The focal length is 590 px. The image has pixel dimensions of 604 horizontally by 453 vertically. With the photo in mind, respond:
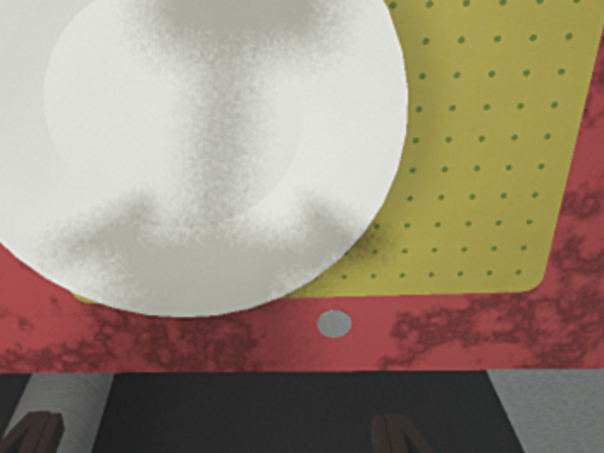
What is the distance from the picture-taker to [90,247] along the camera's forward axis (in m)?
0.34

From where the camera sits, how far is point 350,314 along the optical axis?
15.60 inches

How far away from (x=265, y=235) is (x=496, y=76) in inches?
6.05

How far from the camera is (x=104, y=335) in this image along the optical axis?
393 millimetres

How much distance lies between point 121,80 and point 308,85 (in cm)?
9.9

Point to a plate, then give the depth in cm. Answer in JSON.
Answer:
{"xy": [166, 88], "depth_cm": 30.6}

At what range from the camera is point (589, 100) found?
331 mm

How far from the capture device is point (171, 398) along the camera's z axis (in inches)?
31.94

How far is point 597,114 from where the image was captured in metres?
0.34

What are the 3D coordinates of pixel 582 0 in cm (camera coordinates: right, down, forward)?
(14.0, -11.3, 30.3)

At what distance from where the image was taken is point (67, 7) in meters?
0.28

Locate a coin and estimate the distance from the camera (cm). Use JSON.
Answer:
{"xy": [334, 322], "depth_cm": 39.7}

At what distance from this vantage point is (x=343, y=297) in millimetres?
389

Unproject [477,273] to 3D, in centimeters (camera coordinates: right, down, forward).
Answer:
(11.0, 2.9, 38.5)
